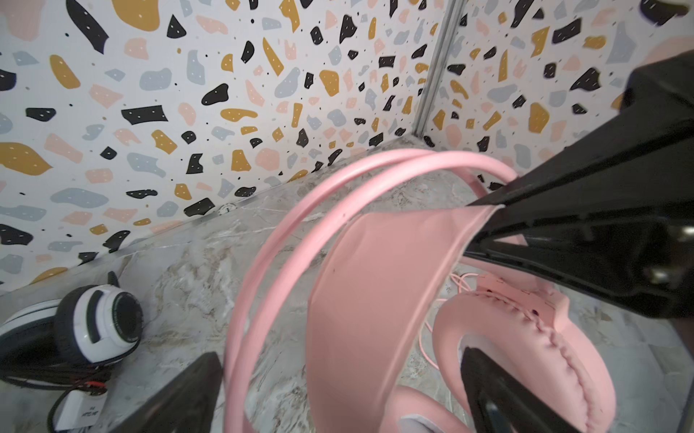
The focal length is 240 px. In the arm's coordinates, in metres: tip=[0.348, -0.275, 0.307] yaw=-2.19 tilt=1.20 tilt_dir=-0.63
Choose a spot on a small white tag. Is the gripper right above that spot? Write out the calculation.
Small white tag: at (84, 410)
Spot straight below the gripper: below the picture
Error right in the picture ≈ -0.279 m
Error up in the picture ≈ 0.016 m
Picture right, in the arm's axes = (cos(yaw), sin(yaw)) = (cos(-2.19), sin(-2.19)) = (-0.580, -0.814)
Picture up, in the arm's axes = (-sin(yaw), cos(yaw)) = (0.814, -0.580)
Move = error right × picture right + error up × picture up = -0.279 × (-0.580, -0.814) + 0.016 × (0.814, -0.580) = (0.175, 0.218) m
Goal = tip + move = (0.348, -0.275) + (0.175, 0.218) = (0.523, -0.057) m
Length of the move = √(0.175² + 0.218²) = 0.280 m
Lined up (within 0.02 m)? 0.280 ≥ 0.02, so no
